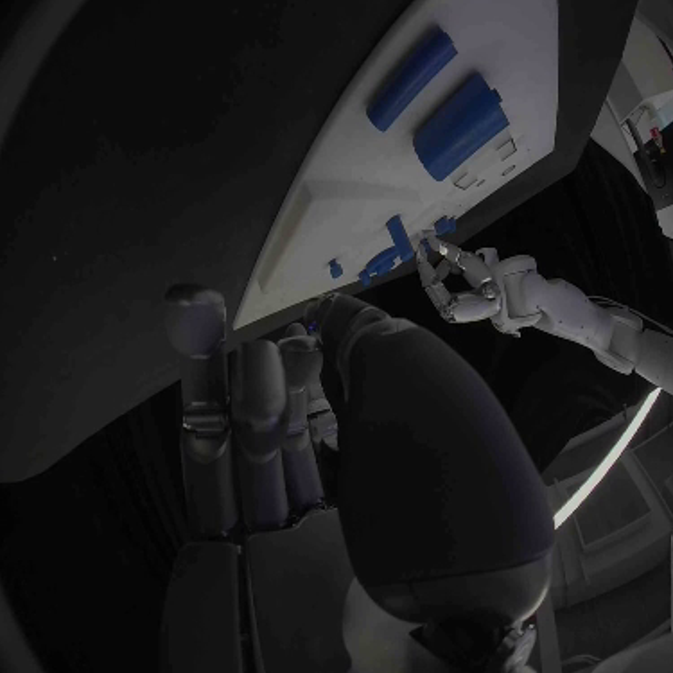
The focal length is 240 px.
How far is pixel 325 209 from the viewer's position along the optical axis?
0.16m

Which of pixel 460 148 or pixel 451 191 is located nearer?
pixel 460 148

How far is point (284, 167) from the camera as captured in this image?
0.12 metres

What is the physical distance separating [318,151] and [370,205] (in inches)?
3.51

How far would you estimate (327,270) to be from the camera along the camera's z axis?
28.5 cm

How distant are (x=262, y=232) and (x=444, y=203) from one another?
0.24m

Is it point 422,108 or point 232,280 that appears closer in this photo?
point 422,108

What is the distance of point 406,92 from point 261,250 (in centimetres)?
13.9

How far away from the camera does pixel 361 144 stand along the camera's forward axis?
5.04 inches

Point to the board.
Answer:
[480,22]

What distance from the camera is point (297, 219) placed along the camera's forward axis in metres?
0.15

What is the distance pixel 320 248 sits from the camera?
21.4cm

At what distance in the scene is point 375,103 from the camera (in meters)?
0.10

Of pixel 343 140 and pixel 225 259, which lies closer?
pixel 343 140

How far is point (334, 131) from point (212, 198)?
6.9 cm

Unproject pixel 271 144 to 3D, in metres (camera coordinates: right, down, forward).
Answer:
(-0.034, -0.076, 0.106)

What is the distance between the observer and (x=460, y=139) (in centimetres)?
11.3

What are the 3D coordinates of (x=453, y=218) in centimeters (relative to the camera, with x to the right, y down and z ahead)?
(18.9, -16.2, 35.6)
